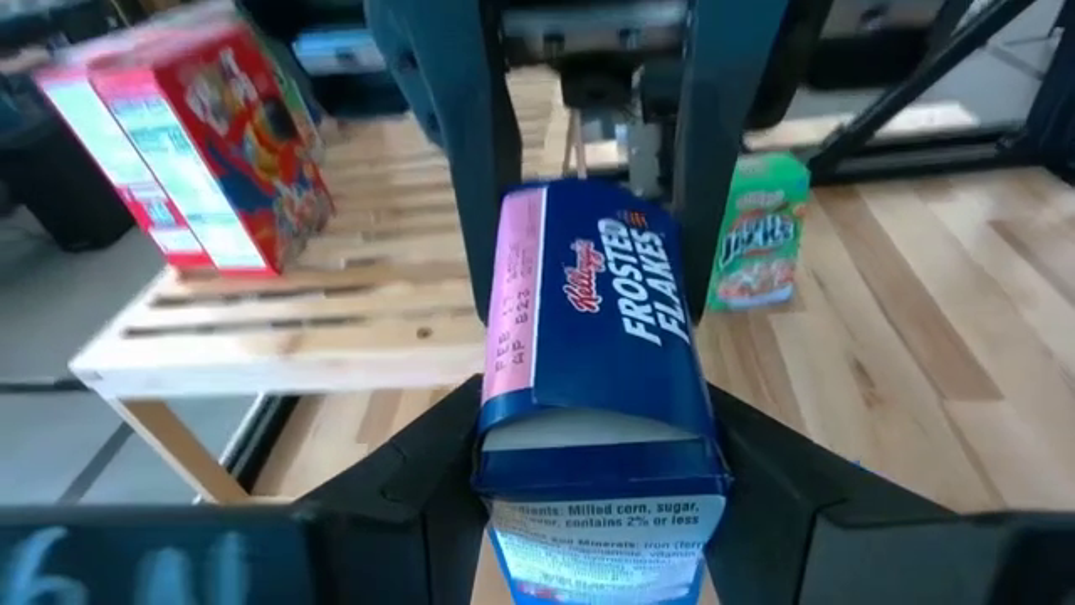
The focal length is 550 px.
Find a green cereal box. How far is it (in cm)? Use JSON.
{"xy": [751, 283], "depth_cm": 46.0}
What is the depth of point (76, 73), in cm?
25.9
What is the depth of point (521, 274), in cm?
9.5
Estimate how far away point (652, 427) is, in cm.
7.8
